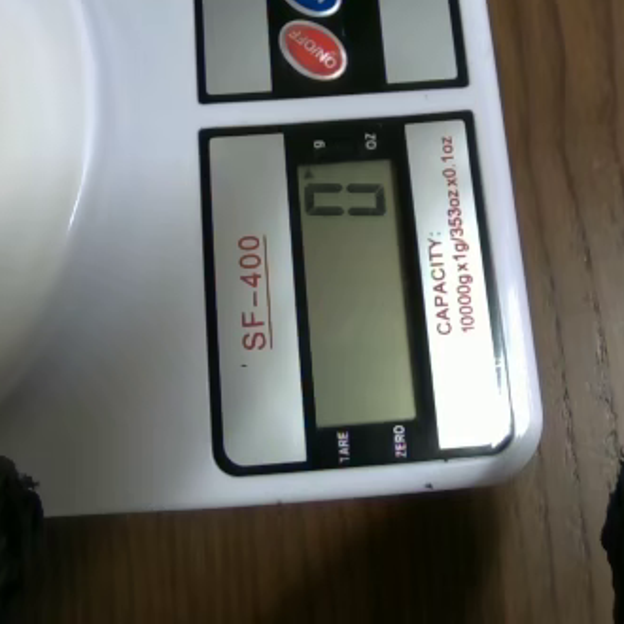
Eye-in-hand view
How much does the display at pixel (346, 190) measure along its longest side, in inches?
2.0in
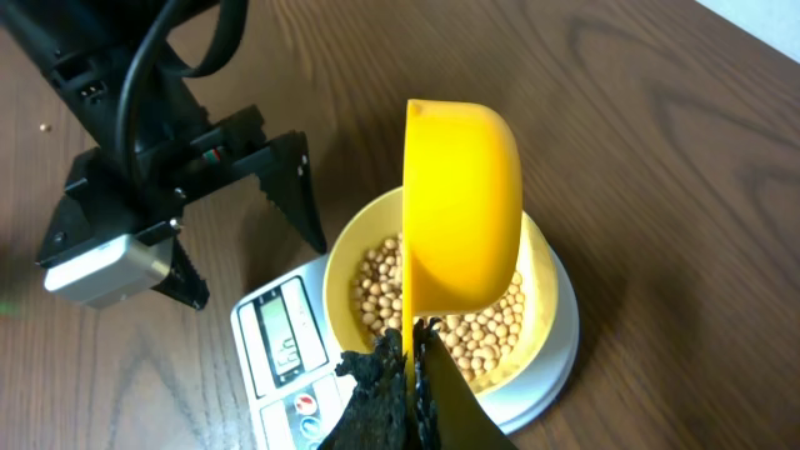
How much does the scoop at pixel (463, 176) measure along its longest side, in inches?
2.1in
